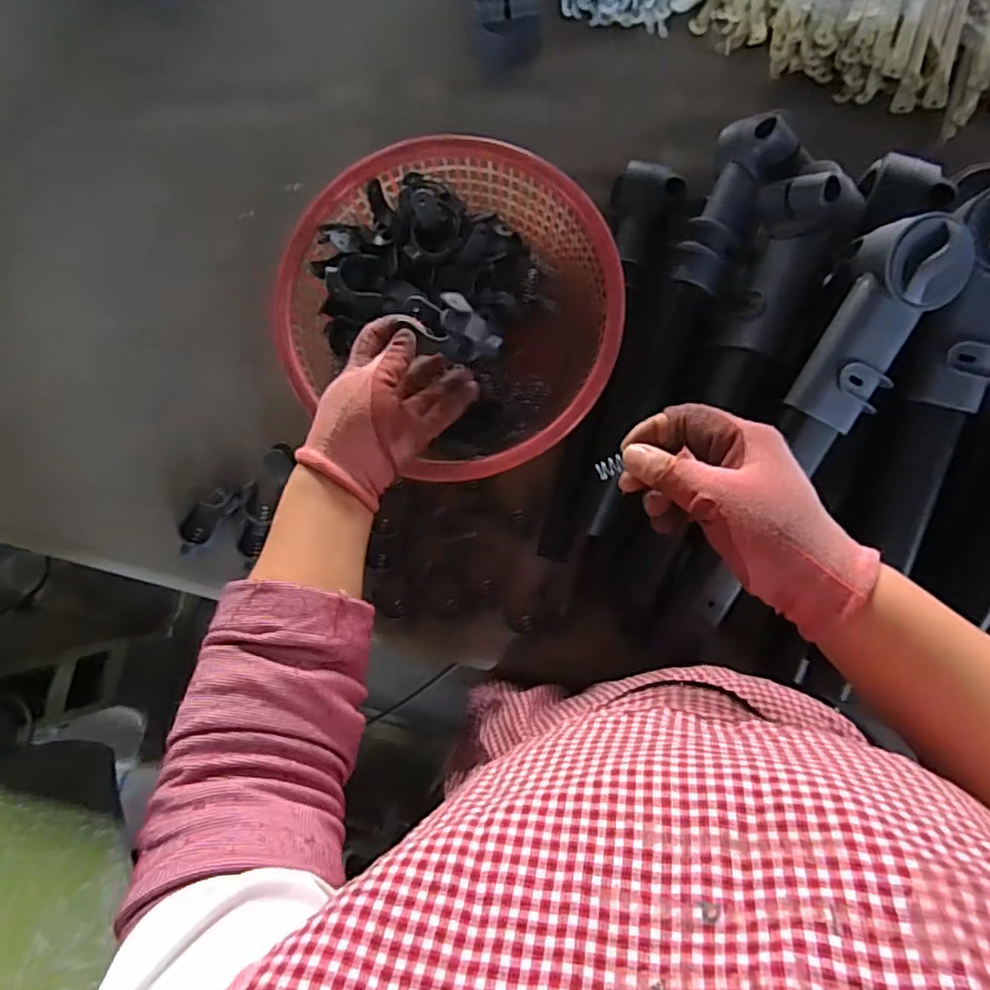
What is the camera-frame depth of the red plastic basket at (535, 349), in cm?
57.0
